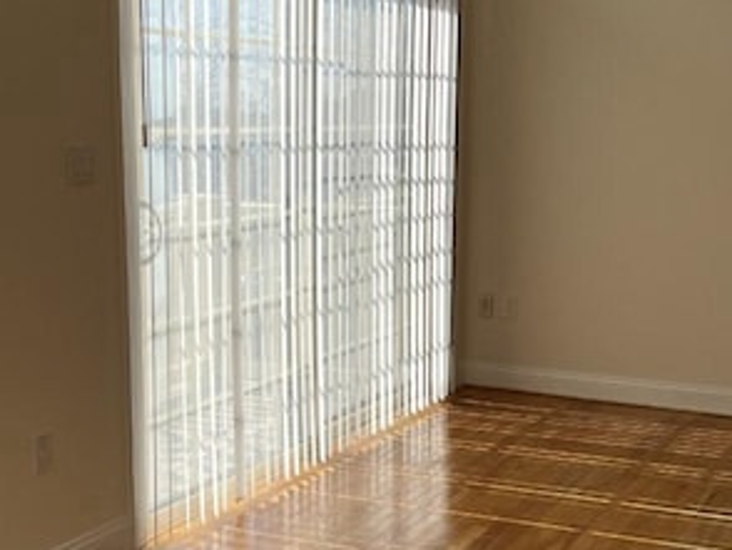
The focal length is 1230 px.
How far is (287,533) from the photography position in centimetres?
407

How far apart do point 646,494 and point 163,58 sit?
2363 mm

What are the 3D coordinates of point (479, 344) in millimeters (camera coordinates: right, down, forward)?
(574, 356, 6291)

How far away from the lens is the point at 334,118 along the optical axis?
481 centimetres

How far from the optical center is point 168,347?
3902 millimetres

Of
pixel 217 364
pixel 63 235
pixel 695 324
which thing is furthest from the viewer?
pixel 695 324

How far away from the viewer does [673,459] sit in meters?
5.05

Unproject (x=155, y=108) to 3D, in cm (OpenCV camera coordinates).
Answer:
(-66, -52, 379)

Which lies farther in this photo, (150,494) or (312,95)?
(312,95)

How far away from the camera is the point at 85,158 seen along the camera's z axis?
11.7 feet

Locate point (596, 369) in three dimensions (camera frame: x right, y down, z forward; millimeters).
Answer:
(1116, 460, 6035)

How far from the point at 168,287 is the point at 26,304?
0.59m

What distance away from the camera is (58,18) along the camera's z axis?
11.2 feet

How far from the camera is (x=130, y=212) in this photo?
12.3 feet

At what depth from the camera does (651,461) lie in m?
5.01

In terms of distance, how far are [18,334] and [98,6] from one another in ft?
3.26

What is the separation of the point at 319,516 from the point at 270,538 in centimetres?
29

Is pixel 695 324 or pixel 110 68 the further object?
pixel 695 324

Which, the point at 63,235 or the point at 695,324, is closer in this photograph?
the point at 63,235

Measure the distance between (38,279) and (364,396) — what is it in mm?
2072

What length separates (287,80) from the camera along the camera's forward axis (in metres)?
4.46

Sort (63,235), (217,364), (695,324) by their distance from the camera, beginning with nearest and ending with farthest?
1. (63,235)
2. (217,364)
3. (695,324)

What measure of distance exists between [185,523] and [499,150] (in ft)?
9.18
